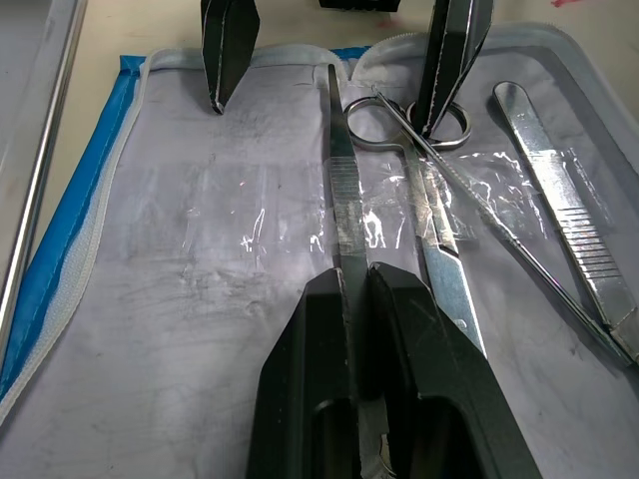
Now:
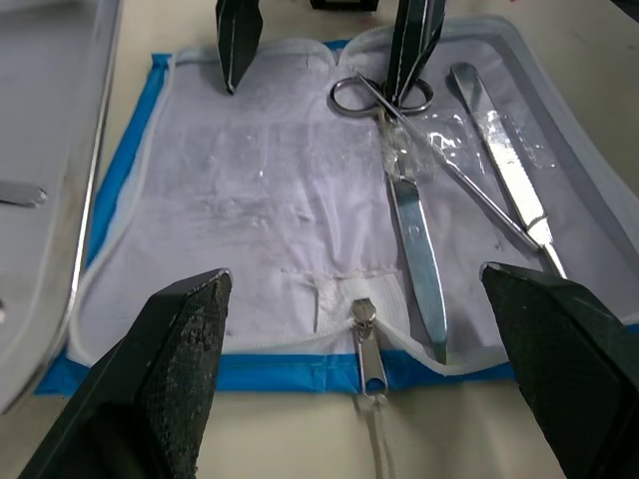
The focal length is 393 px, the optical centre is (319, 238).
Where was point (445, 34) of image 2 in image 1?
[484, 46]
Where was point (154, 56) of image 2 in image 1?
[123, 59]
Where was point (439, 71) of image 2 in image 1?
[477, 92]
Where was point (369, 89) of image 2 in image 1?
[393, 114]
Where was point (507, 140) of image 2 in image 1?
[574, 193]
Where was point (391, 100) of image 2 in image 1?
[421, 131]
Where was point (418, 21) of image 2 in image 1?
[460, 32]
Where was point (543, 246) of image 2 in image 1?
[636, 359]
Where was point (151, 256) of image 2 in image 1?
[105, 358]
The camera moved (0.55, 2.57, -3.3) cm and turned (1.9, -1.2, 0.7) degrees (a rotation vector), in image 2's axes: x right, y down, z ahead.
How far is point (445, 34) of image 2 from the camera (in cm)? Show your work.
Match in image 1: (484, 46)
Lens distortion: small
Corrected for the turn = (484, 46) rotated by (-1.9, 1.2, -0.7) degrees = (489, 58)
Shift in x = 489 − 445 = 44 px
Pixels from centre = 489 − 319 = 170 px
Depth = (focal length × move right − pixels from centre × move ahead) ÷ shift = (393 × 0.55 − 170 × (-3.3)) ÷ 44 = (216.15 − (-561)) ÷ 44 = 777.15 ÷ 44 = 17.7 cm
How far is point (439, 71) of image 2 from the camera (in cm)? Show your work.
Match in image 1: (477, 92)
Lens distortion: small
Corrected for the turn = (477, 92) rotated by (-1.9, 1.2, -0.7) degrees = (483, 104)
Shift in x = 483 − 439 = 44 px
Pixels from centre = 483 − 319 = 164 px
Depth = (focal length × move right − pixels from centre × move ahead) ÷ shift = (393 × 0.55 − 164 × (-3.3)) ÷ 44 = (216.15 − (-541.2)) ÷ 44 = 757.35 ÷ 44 = 17.2 cm
